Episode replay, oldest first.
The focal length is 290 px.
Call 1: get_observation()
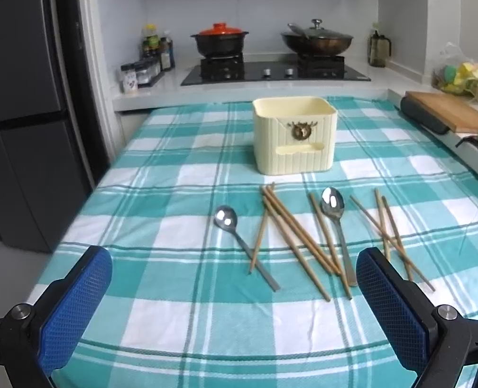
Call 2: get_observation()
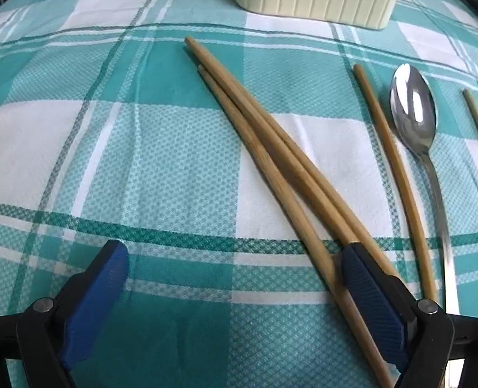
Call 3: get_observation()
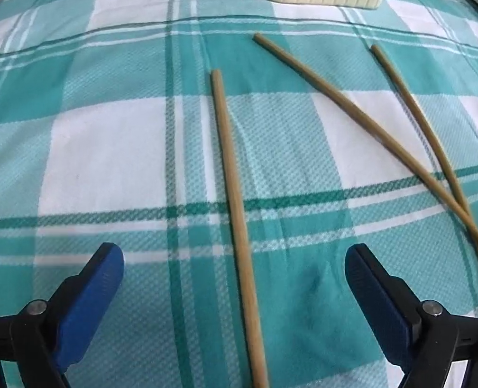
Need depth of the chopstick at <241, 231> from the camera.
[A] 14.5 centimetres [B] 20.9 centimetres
A

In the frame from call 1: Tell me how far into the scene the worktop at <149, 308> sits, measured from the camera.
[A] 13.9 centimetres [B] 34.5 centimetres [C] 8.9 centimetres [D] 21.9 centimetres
B

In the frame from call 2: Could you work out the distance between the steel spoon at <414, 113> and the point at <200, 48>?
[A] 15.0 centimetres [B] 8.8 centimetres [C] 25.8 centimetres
A

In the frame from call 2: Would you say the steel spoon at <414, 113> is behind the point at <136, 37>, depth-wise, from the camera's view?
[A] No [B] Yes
A

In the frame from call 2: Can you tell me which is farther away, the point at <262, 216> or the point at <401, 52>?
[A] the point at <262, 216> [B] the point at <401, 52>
B

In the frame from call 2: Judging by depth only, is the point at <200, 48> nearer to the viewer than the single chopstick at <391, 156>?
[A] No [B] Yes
A

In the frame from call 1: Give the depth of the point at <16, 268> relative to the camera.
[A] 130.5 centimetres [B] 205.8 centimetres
A

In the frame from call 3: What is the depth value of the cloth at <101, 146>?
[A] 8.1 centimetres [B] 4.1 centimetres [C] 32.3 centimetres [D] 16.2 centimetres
D

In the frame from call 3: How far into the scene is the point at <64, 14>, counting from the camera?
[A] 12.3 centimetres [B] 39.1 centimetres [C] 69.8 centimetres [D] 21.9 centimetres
D

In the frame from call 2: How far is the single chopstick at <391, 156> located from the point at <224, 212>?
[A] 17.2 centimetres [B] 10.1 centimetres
B

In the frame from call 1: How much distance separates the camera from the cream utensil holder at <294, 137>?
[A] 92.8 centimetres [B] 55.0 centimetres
B

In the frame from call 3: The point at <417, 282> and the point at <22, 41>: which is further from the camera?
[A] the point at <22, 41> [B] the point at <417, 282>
A

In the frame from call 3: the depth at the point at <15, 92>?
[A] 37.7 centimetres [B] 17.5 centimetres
B

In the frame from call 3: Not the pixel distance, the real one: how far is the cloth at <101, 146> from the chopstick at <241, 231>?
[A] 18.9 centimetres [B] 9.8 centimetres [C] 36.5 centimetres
B

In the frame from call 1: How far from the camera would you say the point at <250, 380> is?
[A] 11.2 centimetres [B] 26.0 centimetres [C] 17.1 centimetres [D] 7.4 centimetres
B

